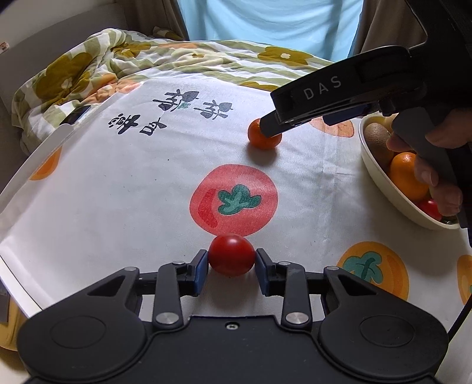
<question>Compute the depth of the cream ceramic bowl in camera coordinates. Roughly is fine. Write numbers in words.</question>
<answer>Nineteen centimetres</answer>
<question>will need to grip the cherry tomato seen at (x=232, y=255), how wide is it
Roughly is fine. Write numbers in words.</question>
<answer>Three centimetres</answer>
